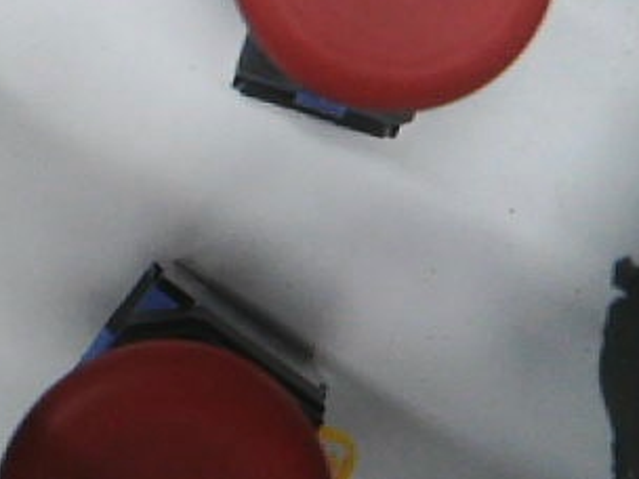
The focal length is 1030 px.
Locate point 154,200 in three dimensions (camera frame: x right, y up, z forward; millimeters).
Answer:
(-30, 7, 189)

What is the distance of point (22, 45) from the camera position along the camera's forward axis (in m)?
0.185

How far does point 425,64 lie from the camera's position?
11.5 cm

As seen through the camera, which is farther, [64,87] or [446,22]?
[64,87]

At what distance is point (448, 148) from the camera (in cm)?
19.2

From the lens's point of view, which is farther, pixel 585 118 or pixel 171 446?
pixel 585 118

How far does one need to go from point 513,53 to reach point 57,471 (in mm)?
69

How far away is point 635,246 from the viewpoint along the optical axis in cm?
19.5

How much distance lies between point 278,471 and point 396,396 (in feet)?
0.256

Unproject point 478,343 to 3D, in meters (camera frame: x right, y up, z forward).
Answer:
(0.029, -0.019, 0.195)

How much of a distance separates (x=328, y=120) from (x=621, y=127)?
0.181 ft

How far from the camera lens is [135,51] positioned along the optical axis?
0.186 m

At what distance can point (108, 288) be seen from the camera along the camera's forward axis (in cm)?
18.9

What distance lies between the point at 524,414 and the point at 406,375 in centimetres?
2.3

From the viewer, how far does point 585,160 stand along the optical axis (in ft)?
0.636

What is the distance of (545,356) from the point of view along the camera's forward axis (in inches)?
7.71

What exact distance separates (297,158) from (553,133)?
0.048 m

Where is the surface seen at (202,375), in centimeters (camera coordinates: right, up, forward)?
(-1.3, -1.5, 11.8)

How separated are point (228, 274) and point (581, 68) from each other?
0.249 feet

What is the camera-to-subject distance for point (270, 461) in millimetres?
118

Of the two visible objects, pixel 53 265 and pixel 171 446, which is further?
pixel 53 265
